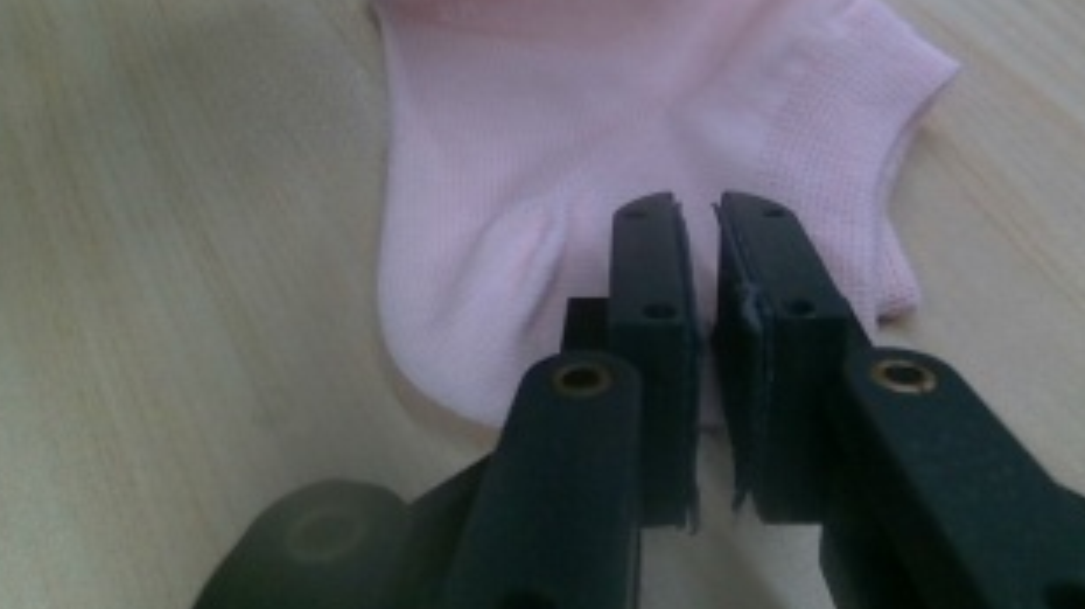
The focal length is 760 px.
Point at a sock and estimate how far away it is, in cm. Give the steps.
Position in the image: (624, 61)
Edge pixels: (393, 111), (952, 66)
Size in the image = √((952 - 393)² + (111 - 66)²) = 561 px
Physical size ≈ 9.4 cm
Depth = focal length × physical size / size in the image = 760 × 9.4 / 561 = 12.7 cm
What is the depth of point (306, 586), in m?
0.048
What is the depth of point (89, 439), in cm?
10.4
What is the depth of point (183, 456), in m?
0.103
